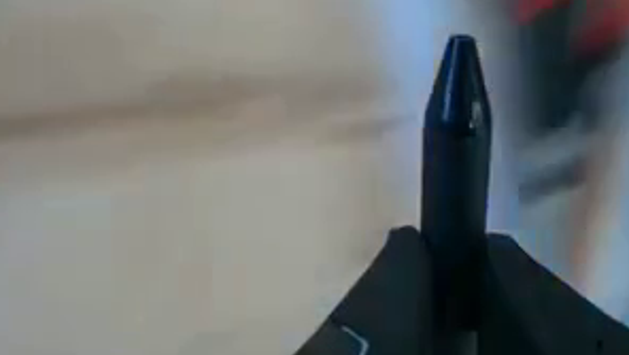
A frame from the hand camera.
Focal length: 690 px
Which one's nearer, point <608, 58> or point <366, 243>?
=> point <366, 243>
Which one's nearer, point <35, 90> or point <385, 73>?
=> point <35, 90>
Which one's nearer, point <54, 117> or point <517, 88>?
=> point <54, 117>
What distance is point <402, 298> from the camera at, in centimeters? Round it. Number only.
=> 8
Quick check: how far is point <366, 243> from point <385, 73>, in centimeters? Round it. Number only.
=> 6
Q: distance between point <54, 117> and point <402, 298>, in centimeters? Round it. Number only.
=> 13
